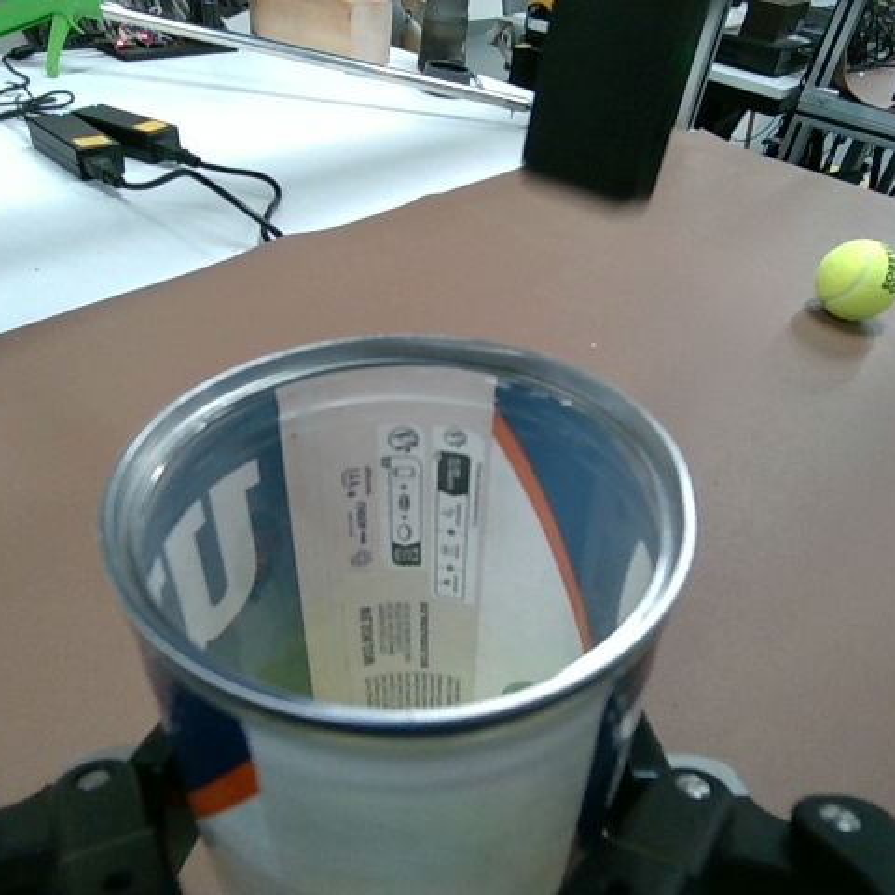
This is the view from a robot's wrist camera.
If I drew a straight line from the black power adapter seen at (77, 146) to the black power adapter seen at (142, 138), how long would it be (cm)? Approx. 6.9 centimetres
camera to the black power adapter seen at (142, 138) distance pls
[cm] Approx. 72.8 centimetres
